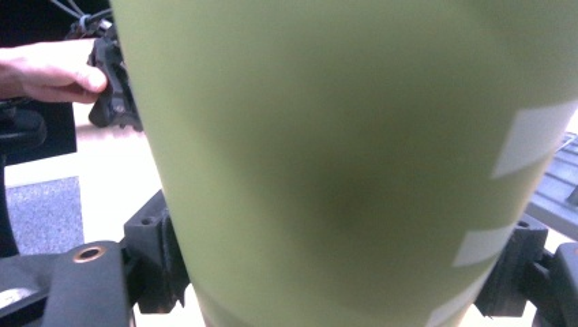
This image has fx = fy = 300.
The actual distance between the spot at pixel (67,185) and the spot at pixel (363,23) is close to 144.1 cm.
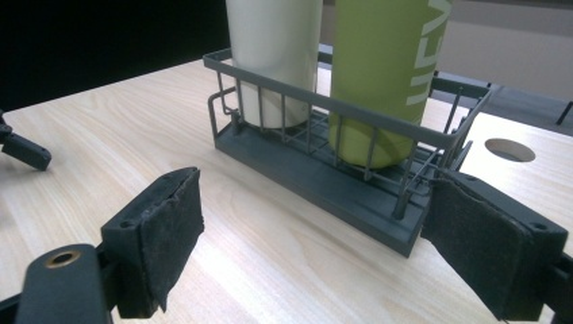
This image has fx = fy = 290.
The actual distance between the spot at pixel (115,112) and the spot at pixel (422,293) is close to 42.3 cm.
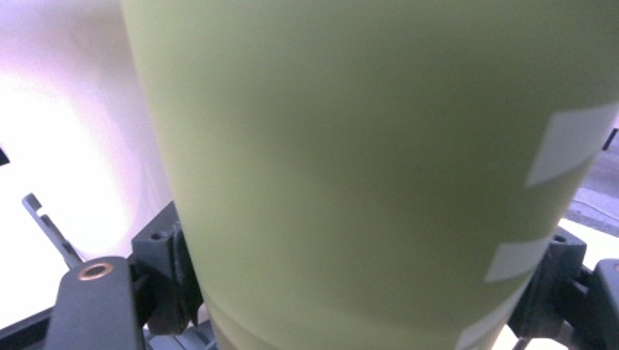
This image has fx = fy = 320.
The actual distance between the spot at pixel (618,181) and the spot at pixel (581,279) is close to 190.0 cm.
